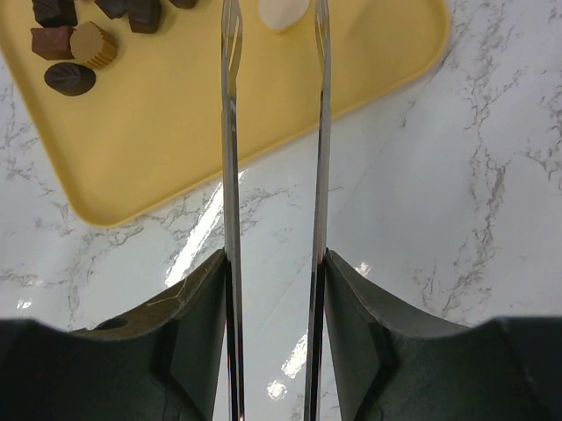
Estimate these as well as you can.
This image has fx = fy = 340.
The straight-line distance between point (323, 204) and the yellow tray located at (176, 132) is 5.0 inches.
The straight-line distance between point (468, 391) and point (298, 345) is 9.2 inches.
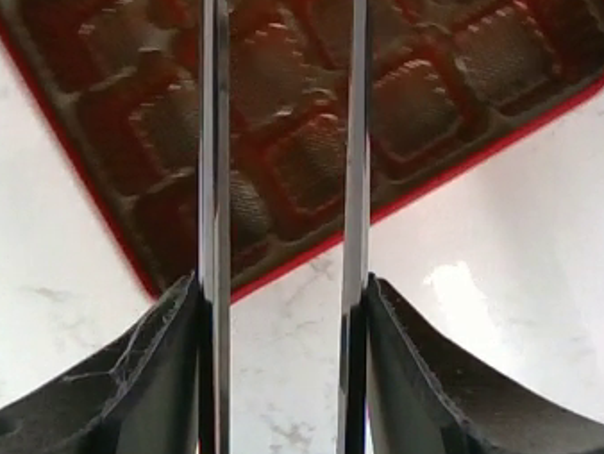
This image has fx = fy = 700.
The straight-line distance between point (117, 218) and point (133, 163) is 1.3 inches.
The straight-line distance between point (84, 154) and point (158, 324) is 5.8 inches.
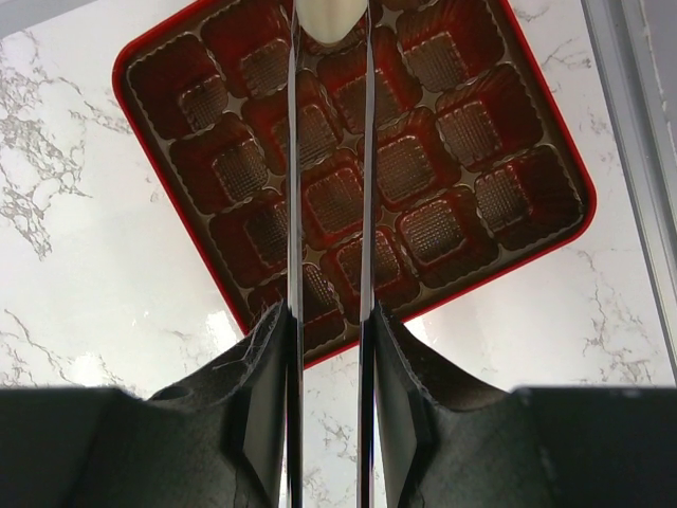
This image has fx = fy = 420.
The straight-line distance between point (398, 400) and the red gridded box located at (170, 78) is 8.0 inches.
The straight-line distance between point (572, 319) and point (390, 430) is 8.1 inches.
